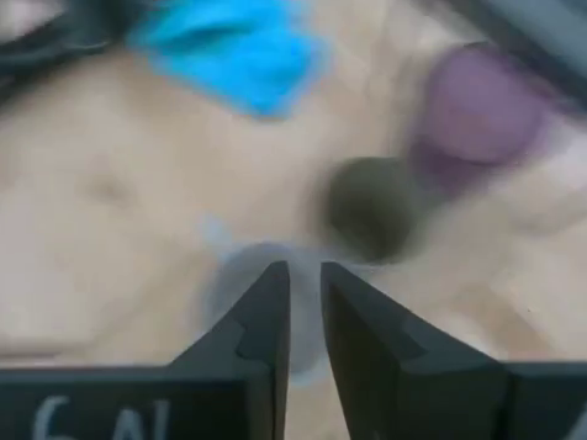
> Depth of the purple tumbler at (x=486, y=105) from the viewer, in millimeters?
From the lens, the purple tumbler at (x=486, y=105) is about 248 millimeters away.
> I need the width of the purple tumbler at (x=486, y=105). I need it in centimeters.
The purple tumbler at (x=486, y=105) is roughly 6.9 centimeters across.
